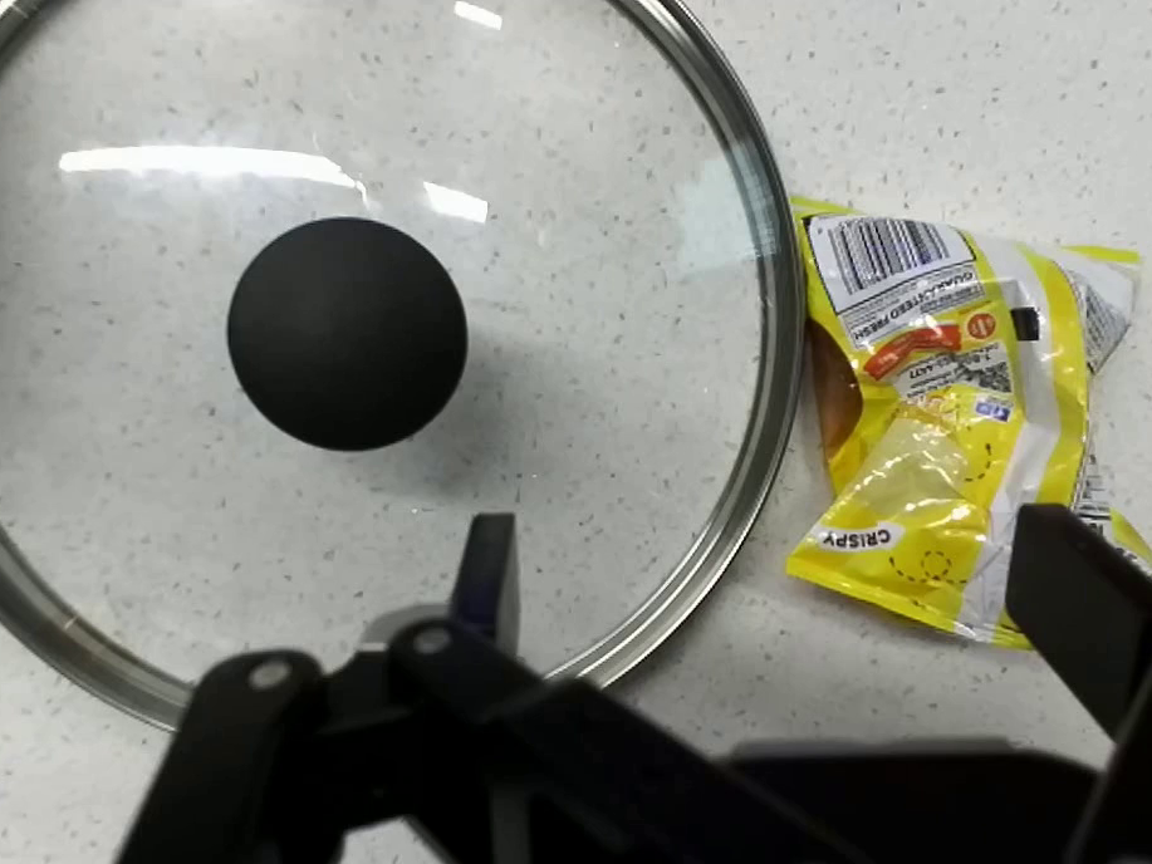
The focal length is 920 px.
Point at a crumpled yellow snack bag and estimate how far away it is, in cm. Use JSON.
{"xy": [950, 415], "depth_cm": 27.9}
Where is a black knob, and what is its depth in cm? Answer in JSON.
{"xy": [349, 335], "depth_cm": 22.7}
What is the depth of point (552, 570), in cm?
31.3
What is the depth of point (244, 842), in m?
0.080
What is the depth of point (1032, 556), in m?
0.149
